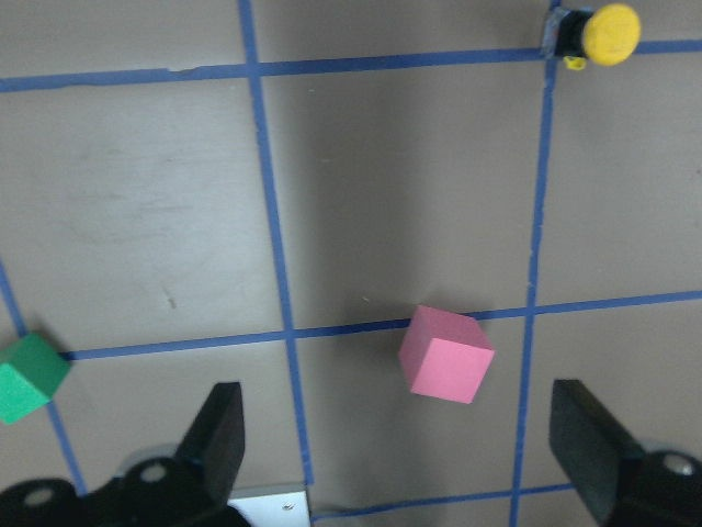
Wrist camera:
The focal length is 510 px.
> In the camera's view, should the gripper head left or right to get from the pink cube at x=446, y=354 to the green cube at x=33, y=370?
left
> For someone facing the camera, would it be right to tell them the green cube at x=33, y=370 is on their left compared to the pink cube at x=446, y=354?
no
